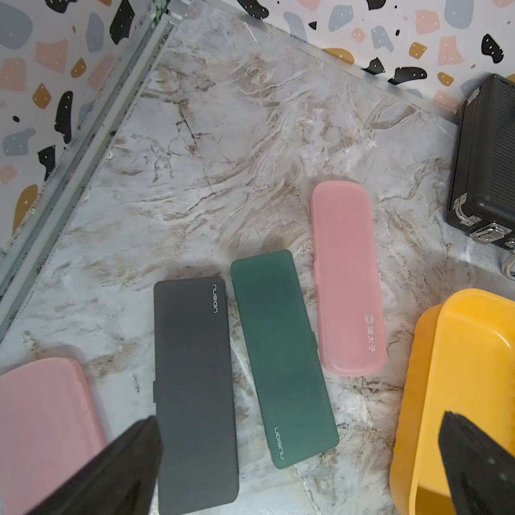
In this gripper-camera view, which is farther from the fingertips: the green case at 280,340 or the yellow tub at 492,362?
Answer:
The yellow tub.
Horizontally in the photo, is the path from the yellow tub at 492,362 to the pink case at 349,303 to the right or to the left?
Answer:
Left.
